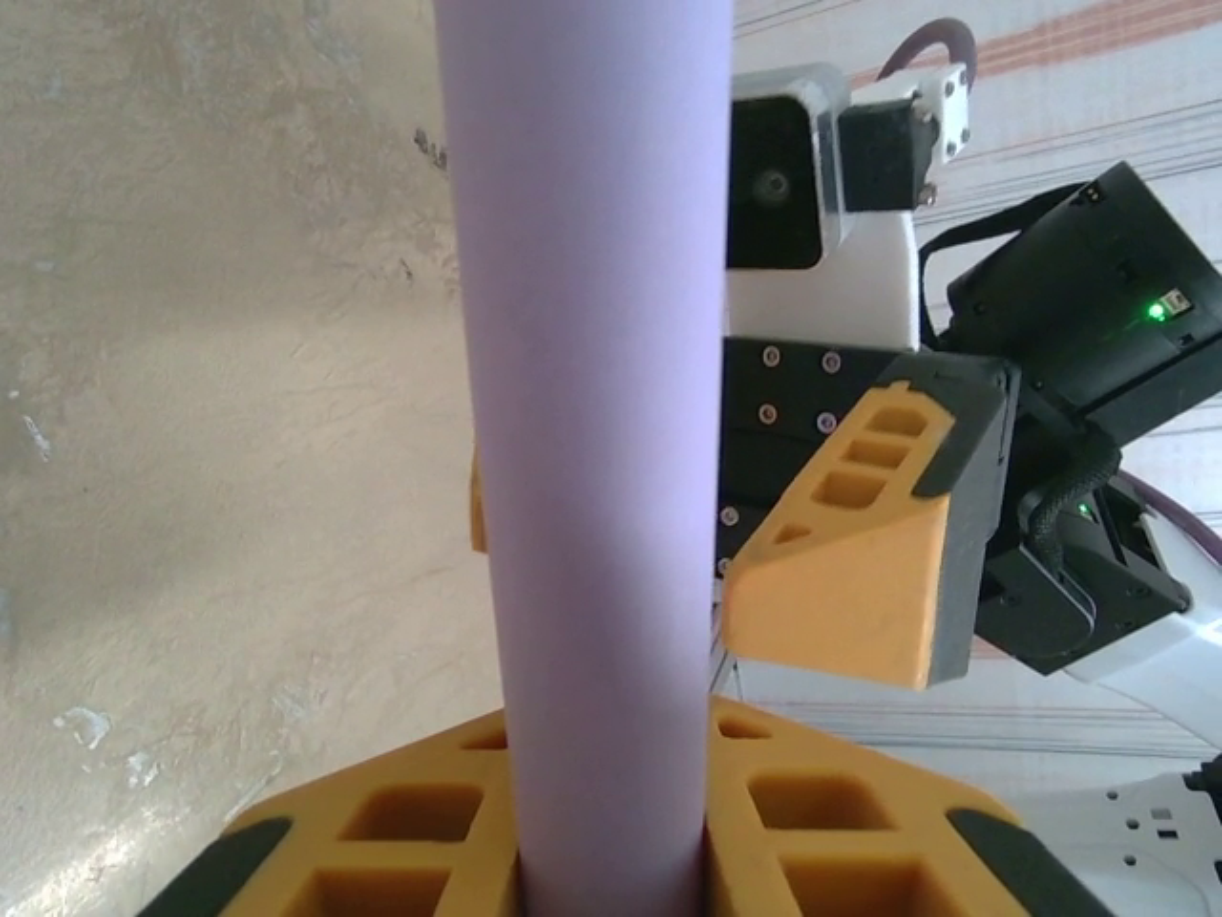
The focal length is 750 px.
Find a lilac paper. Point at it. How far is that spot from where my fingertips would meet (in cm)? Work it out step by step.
Where the fingertips would meet: pixel (609, 725), depth ≈ 9.4 cm
Lilac paper: pixel (587, 109), depth ≈ 4.0 cm
Forward = object depth - fingertip depth = 4.0 - 9.4 = -5.4 cm
Right of the fingertips ≈ -0.2 cm
Down from the fingertips ≈ -5.3 cm
Straight-line distance = √(forward² + right² + down²) = √((-5.4)² + (-0.2)² + (-5.3)²) = 7.6 cm
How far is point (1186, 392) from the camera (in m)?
0.214
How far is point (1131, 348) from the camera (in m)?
0.206
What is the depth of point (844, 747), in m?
0.074
